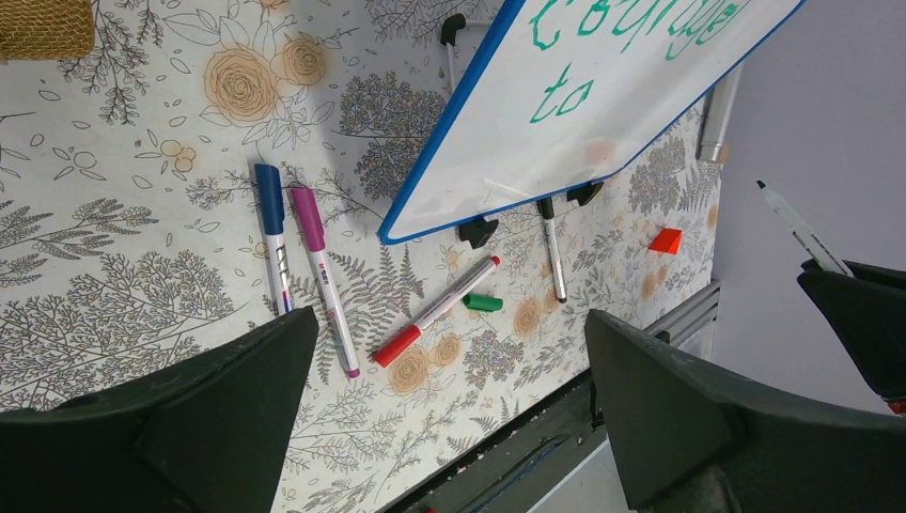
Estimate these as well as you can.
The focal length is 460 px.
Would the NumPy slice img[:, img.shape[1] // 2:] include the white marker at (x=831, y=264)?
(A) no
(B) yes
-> B
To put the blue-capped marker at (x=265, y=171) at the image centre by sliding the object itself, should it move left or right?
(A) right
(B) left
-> A
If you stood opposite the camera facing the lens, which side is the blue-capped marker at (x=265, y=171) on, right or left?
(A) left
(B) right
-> B
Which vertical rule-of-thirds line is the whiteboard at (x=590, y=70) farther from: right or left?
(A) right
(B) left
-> B
